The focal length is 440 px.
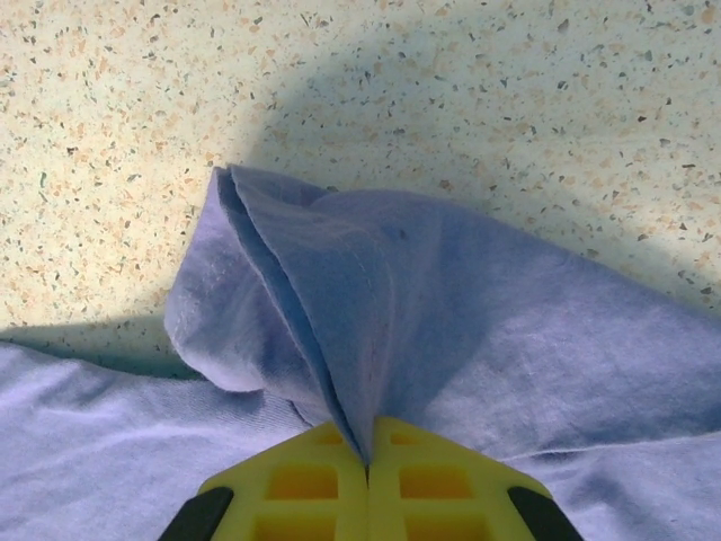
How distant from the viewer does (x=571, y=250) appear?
0.476ft

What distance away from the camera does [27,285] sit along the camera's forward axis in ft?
0.62

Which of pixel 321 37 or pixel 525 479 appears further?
pixel 321 37

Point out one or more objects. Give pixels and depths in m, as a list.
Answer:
- purple shirt [473, 327]: 0.142 m
- table [451, 79]: 0.147 m

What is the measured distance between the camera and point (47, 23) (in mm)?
173

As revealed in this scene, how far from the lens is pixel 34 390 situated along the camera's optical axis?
19.3 cm

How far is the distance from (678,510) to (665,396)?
3.7 centimetres

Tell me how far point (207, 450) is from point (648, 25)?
8.42 inches

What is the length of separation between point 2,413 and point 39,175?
108 mm

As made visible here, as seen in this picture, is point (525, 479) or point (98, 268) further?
point (98, 268)

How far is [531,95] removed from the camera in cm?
14.3

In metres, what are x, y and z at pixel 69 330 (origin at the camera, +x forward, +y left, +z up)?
(0.186, 0.125, -0.024)

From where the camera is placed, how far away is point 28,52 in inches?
6.93

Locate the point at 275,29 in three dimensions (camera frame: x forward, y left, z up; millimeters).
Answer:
(156, 31, 88)

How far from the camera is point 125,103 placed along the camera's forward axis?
0.17 metres

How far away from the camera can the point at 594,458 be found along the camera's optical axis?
0.14 m

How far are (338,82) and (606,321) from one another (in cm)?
11.9

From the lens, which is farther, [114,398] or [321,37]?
[114,398]
